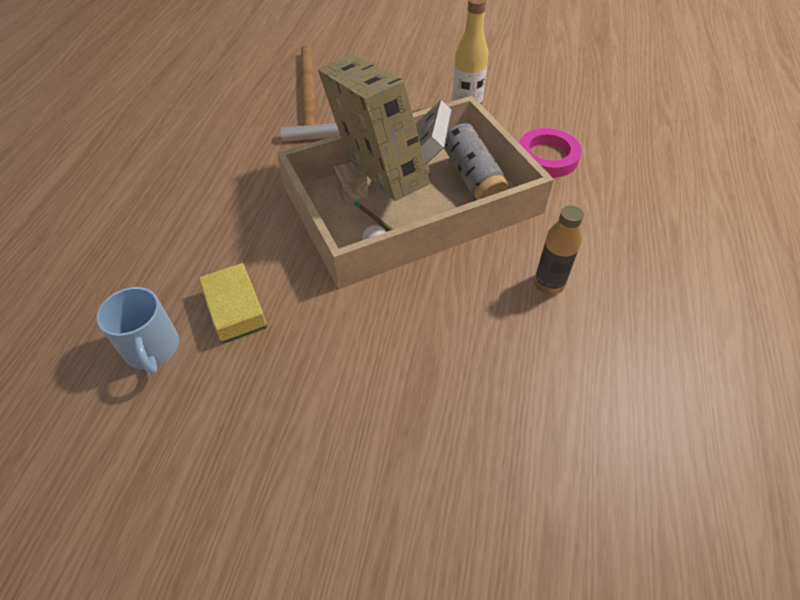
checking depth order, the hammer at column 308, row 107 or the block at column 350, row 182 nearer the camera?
The block
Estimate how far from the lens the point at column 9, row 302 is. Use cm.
85.6 centimetres
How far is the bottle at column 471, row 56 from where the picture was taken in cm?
100.1 centimetres
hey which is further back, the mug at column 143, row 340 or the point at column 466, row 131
The point at column 466, row 131
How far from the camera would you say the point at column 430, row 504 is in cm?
67.1 centimetres
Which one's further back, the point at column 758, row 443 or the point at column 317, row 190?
The point at column 317, row 190
